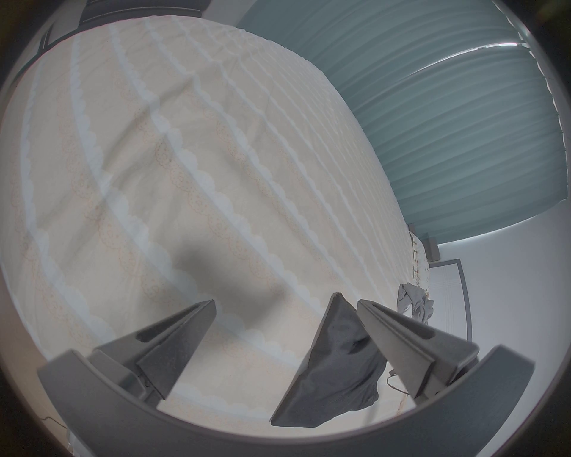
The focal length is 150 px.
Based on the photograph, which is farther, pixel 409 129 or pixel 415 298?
pixel 409 129

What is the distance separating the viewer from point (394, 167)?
118.3cm

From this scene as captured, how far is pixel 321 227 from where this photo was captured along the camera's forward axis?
0.246m

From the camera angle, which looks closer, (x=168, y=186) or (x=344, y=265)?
(x=168, y=186)

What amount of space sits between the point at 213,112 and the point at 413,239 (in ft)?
5.209

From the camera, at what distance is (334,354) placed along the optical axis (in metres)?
0.176

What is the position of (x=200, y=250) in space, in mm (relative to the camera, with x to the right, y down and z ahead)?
(-73, 19, 123)

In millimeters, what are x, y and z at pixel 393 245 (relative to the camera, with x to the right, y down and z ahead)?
(475, 75, 587)

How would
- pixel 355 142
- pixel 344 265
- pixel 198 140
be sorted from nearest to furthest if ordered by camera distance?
pixel 198 140
pixel 344 265
pixel 355 142

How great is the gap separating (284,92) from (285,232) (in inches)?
13.52

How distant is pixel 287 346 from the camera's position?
153 millimetres

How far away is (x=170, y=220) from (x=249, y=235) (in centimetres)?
7.7

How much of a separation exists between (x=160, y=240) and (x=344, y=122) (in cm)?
77.5

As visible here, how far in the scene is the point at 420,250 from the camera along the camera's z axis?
1.019m

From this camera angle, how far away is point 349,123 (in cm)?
65.4

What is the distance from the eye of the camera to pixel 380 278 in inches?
15.19

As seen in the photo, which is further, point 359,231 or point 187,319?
point 359,231

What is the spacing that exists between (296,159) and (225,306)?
0.760 feet

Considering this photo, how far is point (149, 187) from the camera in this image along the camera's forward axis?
102mm

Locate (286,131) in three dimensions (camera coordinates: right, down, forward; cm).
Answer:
(0.3, -17.5, 24.9)

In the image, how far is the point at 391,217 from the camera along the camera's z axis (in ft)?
2.233

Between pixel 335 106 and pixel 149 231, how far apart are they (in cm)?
81.9

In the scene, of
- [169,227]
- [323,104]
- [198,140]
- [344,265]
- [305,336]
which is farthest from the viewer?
[323,104]
